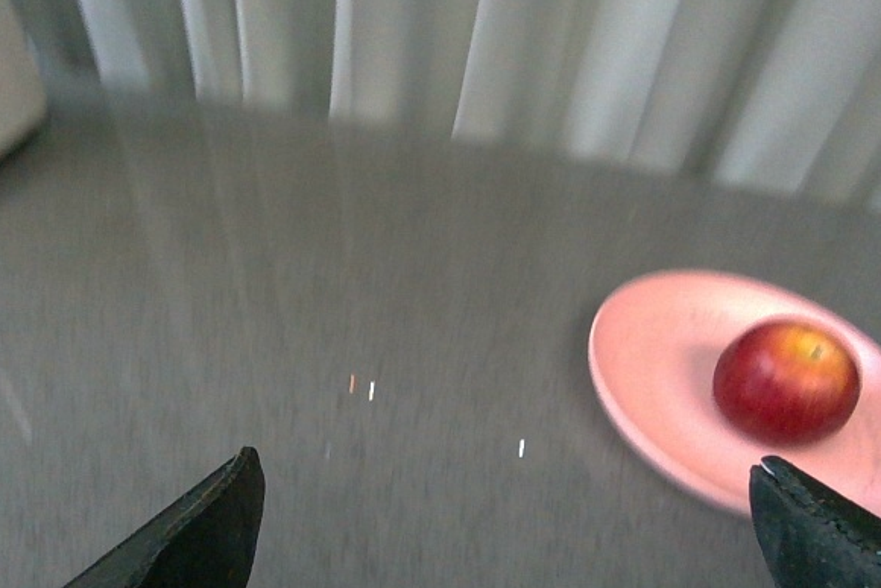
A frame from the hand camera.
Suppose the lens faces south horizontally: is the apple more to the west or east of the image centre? west
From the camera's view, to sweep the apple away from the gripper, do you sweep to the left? no
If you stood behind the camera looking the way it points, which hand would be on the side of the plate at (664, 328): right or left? right
